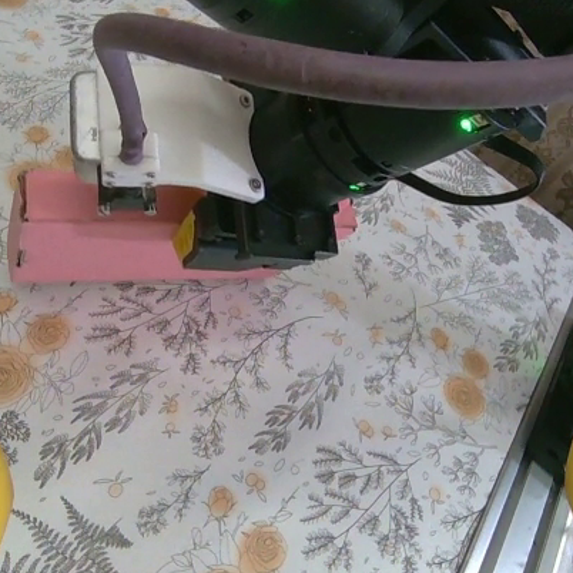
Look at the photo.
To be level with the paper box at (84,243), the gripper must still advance 22.3 centimetres.
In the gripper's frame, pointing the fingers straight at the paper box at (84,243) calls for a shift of 11.2 centimetres to the left and 5.9 centimetres down.
